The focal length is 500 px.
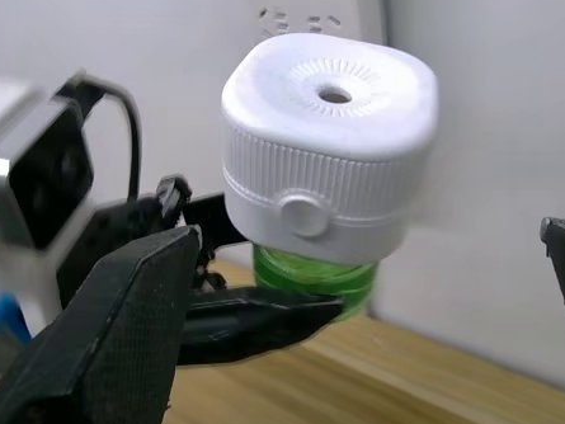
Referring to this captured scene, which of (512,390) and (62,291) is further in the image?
(512,390)

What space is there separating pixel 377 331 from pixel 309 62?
0.349 m

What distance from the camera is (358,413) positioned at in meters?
0.389

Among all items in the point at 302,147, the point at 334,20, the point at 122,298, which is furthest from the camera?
the point at 334,20

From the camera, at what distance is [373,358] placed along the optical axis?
0.421m

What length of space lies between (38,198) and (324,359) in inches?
12.71

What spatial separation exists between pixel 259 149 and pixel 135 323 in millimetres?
54

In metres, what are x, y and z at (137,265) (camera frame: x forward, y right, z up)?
(0.079, -0.022, -0.008)

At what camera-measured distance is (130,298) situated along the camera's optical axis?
0.241 ft

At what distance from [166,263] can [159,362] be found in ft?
0.052

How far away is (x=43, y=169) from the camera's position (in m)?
0.162

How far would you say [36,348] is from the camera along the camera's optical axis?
0.068m

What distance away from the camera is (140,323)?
0.249 feet

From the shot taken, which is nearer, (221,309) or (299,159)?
(299,159)

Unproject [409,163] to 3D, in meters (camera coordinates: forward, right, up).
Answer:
(0.115, 0.030, 0.012)

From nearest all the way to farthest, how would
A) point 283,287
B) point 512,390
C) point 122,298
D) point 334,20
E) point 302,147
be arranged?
point 122,298
point 302,147
point 283,287
point 334,20
point 512,390

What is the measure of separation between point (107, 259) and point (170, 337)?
0.017m

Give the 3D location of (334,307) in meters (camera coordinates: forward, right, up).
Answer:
(0.156, 0.017, -0.030)

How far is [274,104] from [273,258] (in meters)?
0.055

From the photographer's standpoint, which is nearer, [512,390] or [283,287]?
[283,287]

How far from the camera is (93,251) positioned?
0.192 m

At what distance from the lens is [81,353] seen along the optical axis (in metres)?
0.065

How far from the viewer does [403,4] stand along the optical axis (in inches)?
11.33
